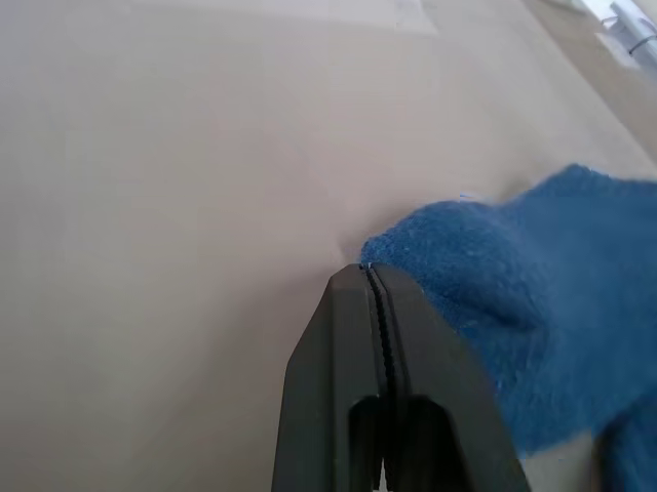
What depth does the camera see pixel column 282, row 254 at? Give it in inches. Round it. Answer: 4 inches.
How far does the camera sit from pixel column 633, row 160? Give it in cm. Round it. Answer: 31 centimeters.
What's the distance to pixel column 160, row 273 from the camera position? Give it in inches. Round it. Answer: 3 inches.
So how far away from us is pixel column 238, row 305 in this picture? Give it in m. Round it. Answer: 0.09 meters.
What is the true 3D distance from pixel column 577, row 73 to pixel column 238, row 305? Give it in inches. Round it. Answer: 16 inches.
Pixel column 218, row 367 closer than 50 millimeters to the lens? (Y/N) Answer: N.
